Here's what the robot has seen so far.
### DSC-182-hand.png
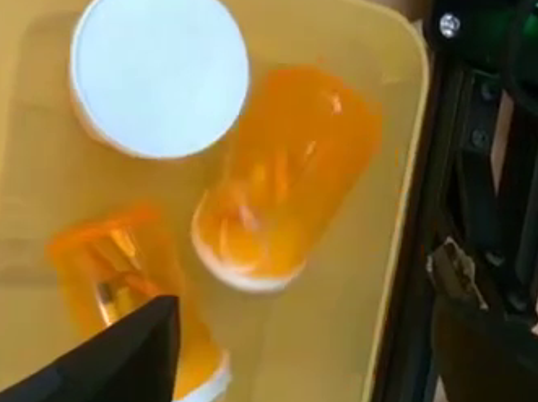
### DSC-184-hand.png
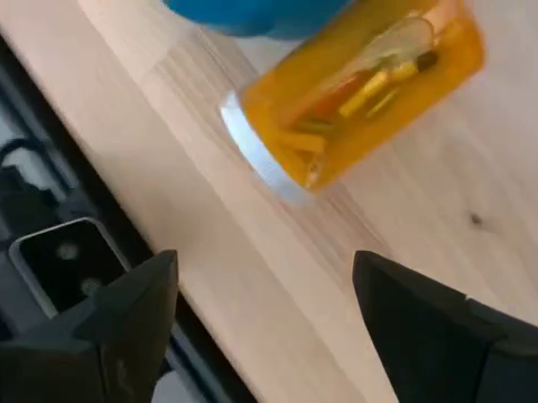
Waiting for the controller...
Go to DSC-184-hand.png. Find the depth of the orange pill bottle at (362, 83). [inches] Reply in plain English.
The orange pill bottle at (362, 83) is at a depth of 4.2 in.
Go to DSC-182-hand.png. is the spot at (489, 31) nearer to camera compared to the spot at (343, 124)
no
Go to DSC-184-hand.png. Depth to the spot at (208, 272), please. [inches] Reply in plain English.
The camera is separated from the spot at (208, 272) by 6.7 in.
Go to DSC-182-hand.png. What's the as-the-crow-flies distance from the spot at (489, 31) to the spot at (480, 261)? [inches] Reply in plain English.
As the crow flies, the spot at (489, 31) to the spot at (480, 261) is 3.9 in.
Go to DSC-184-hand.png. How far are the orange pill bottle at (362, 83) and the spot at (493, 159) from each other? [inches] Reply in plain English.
The estimated distance from the spot at (493, 159) to the orange pill bottle at (362, 83) is 2.2 in.
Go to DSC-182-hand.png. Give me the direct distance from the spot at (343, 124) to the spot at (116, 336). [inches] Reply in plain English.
The estimated distance from the spot at (116, 336) to the spot at (343, 124) is 4.7 in.
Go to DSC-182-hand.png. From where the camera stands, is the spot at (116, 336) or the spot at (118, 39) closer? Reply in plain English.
Depth-wise, of the spot at (116, 336) and the spot at (118, 39), the nearer is the spot at (116, 336).
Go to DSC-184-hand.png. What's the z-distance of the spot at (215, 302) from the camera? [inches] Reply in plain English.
The distance between the lens and the spot at (215, 302) is 6.8 in.
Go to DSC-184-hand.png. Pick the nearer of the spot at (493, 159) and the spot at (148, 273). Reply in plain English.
Between the spot at (493, 159) and the spot at (148, 273), the one more in the foreground is the spot at (148, 273).
